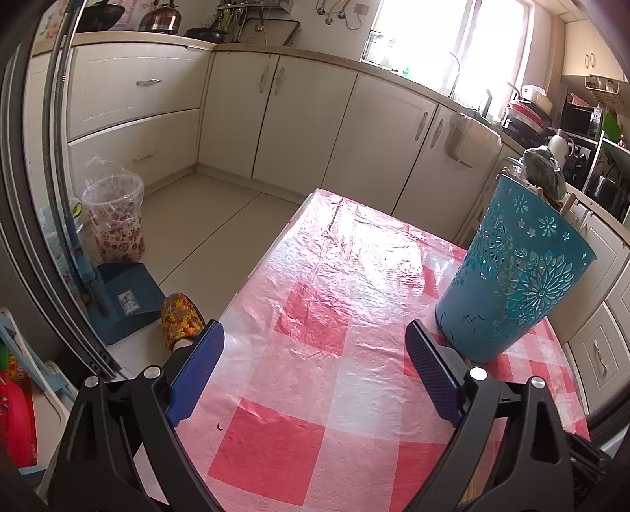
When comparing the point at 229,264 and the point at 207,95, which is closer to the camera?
the point at 229,264

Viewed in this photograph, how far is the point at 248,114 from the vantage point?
1.008m

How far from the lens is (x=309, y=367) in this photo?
15.4 centimetres

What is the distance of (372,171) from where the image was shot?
3.429ft

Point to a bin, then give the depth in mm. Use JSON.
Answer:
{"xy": [114, 221], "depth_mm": 516}

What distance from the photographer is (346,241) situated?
288 millimetres

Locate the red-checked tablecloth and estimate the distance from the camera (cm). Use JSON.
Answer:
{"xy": [315, 323], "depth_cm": 18.5}

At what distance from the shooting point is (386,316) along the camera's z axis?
8.40 inches

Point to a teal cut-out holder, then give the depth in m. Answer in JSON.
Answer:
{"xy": [516, 272], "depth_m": 0.142}

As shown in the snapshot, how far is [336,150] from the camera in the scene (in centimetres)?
103.1

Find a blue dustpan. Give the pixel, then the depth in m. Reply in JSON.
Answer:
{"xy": [122, 299], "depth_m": 0.538}

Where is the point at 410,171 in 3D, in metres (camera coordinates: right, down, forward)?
(0.440, -0.383, 0.999)

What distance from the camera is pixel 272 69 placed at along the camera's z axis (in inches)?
33.74

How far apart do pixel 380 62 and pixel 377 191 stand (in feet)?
3.141

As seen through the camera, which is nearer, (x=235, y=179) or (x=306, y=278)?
(x=306, y=278)

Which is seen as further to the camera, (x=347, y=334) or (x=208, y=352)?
(x=347, y=334)

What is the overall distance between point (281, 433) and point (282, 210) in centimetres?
111.8

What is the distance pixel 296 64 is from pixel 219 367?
3.781 ft

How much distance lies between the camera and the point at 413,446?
0.389ft

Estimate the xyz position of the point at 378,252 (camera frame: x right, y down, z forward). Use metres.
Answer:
(0.080, -0.004, 0.293)

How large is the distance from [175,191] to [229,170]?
0.316 metres
